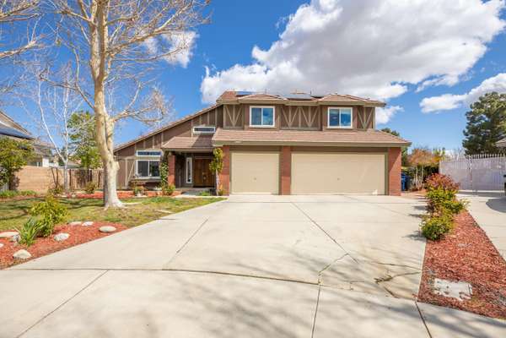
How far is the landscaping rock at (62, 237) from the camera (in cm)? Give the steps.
Opposite edges: (54, 237), (69, 236)
Actual size ≈ 34.3 cm
Size in the image = √((69 - 54)² + (237 - 236)²) = 15 px
Focal length ≈ 240 px
Distance from the camera = focal length · actual size / size in the image = 240 · 34.3 / 15 = 548.8 cm
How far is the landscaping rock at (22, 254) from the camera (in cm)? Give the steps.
Opposite edges: (12, 255), (31, 255)
Actual size ≈ 33.4 cm
Size in the image = 31 - 12 = 19 px
Distance from the camera = focal length · actual size / size in the image = 240 · 33.4 / 19 = 421.9 cm
